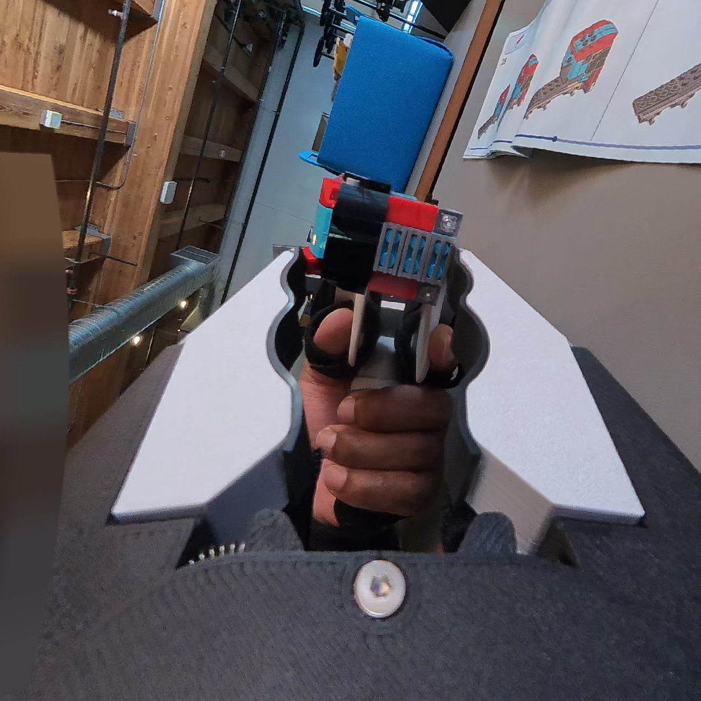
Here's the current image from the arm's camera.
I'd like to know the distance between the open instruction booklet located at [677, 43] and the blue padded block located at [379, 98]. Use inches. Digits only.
41.7
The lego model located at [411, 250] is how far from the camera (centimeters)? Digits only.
13.5
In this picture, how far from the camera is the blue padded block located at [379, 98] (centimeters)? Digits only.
106.3
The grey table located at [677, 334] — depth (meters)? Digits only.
0.132
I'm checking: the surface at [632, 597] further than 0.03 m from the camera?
yes
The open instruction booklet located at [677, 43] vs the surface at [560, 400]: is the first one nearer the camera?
no
